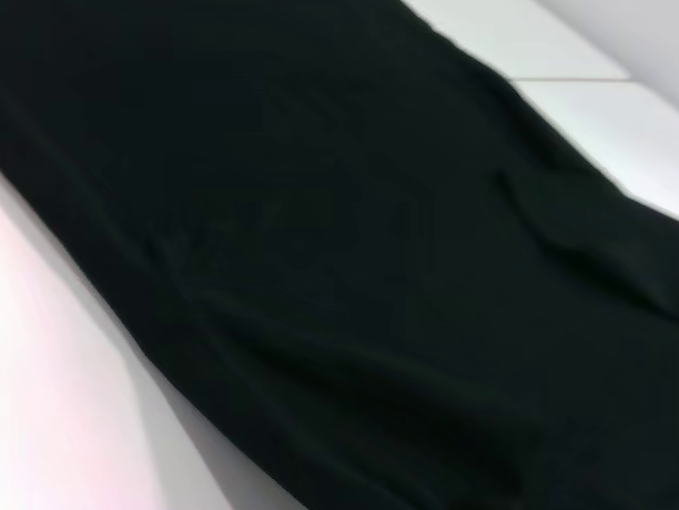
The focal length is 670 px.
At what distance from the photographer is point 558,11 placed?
3.152 ft

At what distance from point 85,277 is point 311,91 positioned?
0.237 metres

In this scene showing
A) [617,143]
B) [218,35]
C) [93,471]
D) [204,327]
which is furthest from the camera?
[617,143]

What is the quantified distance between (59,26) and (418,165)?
0.238 meters

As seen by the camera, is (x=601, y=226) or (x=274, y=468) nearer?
(x=274, y=468)

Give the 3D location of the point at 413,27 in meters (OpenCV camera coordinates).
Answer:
(0.069, -0.214, 0.643)

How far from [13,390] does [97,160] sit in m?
0.137

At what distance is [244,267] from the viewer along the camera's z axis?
322 mm

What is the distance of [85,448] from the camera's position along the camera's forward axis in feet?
0.751

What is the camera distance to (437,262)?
388 mm

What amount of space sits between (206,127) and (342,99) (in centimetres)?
12.5

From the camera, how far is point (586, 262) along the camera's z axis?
453 millimetres

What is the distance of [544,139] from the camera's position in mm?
565

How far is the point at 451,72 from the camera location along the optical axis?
0.595m

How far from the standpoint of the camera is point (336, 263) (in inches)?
13.92

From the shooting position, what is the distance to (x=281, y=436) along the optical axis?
0.841ft

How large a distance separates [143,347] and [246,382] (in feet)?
0.145

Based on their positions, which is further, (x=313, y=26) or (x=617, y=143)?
(x=617, y=143)

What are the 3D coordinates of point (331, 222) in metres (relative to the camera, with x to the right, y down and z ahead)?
(-0.005, -0.018, 0.375)

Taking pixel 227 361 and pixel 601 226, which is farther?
pixel 601 226

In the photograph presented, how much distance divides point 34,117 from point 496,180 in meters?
0.303

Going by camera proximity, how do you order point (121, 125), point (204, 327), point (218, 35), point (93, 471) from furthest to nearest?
1. point (218, 35)
2. point (121, 125)
3. point (204, 327)
4. point (93, 471)

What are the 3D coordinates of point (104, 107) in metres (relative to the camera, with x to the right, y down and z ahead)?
(-0.126, -0.080, 0.365)
